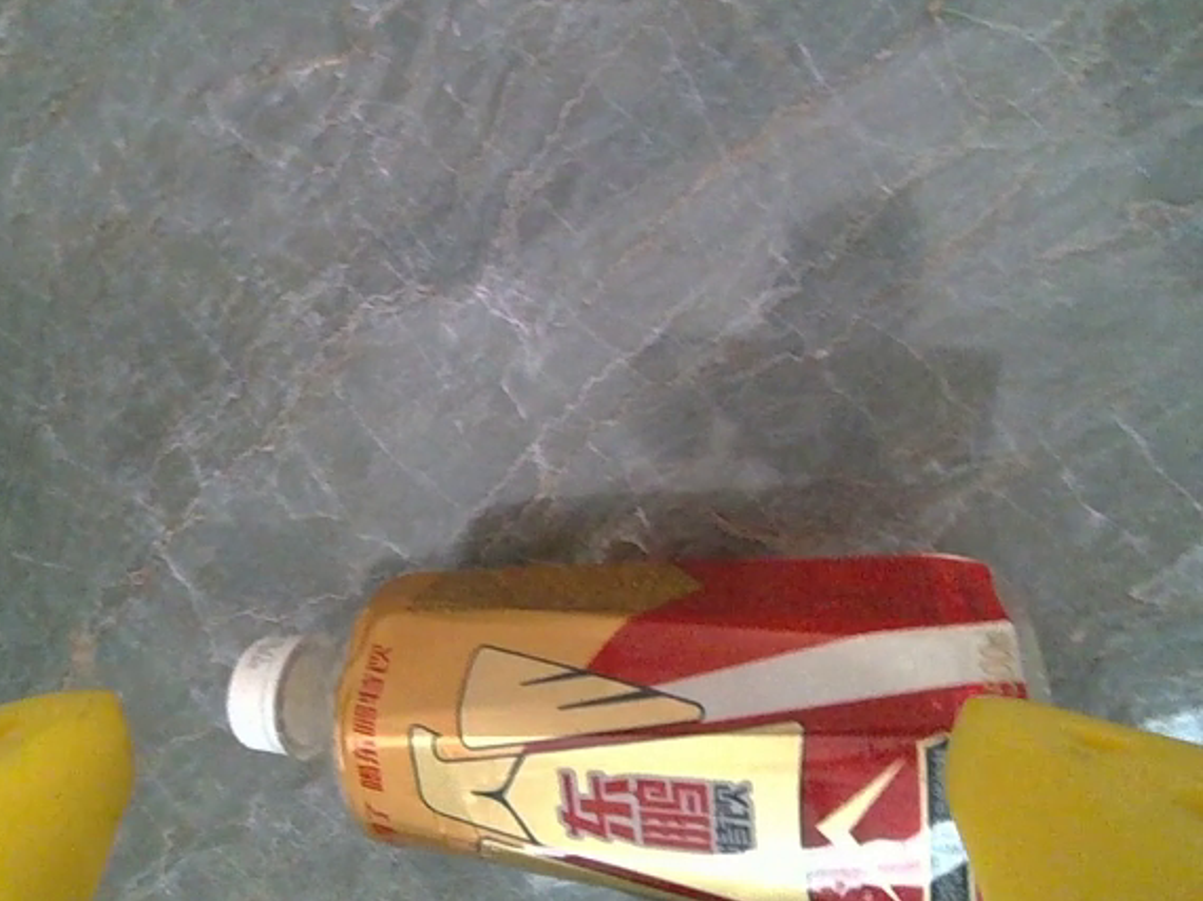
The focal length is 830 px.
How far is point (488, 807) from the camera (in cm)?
16.7
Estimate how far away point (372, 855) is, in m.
0.266
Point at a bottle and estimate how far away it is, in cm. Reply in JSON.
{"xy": [718, 735], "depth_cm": 14.8}
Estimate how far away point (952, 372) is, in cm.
18.2
